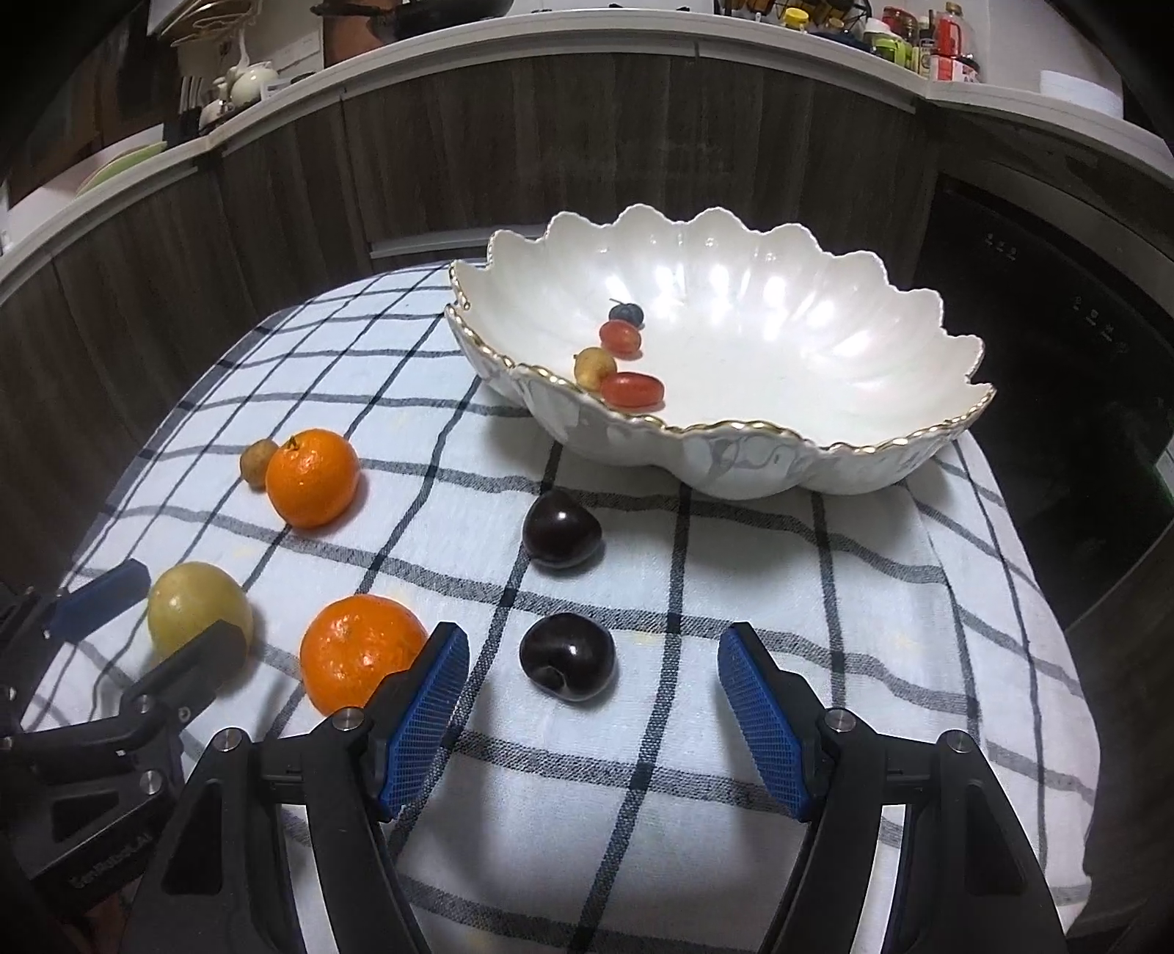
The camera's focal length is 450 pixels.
> Taking the dark plum at x=569, y=654 as the starting point, is the white scalloped bowl at x=805, y=372 up or down in the frame?
A) up
B) down
A)
> Compared to the white scalloped bowl at x=805, y=372, is the dark plum at x=569, y=654 more to the left or to the right in this photo?
A) right
B) left
B)
> Is the dark plum at x=569, y=654 over 7 centimetres across?
A) No
B) Yes
A)
> Which way, closer to the camera or farther from it, must the white scalloped bowl at x=805, y=372 be carried to arrive at the dark plum at x=569, y=654?
A) closer
B) farther
A)
